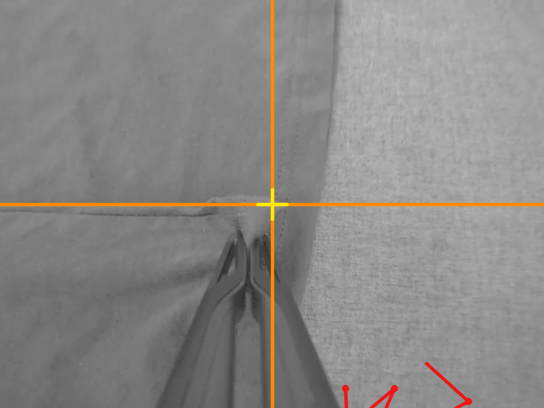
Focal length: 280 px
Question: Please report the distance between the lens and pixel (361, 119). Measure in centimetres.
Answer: roughly 12.8 centimeters

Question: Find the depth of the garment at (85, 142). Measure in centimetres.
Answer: roughly 11.3 centimeters

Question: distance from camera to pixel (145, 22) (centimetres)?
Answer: roughly 12.8 centimeters

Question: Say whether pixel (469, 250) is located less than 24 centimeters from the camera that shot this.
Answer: yes

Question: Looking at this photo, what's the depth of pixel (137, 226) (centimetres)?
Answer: roughly 10.7 centimeters

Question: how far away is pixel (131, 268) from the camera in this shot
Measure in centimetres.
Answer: roughly 10.0 centimeters

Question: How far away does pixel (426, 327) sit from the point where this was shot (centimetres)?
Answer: roughly 11.8 centimeters

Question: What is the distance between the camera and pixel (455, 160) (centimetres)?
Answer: roughly 12.9 centimeters

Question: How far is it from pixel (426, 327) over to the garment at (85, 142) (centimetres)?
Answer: roughly 16.3 centimeters

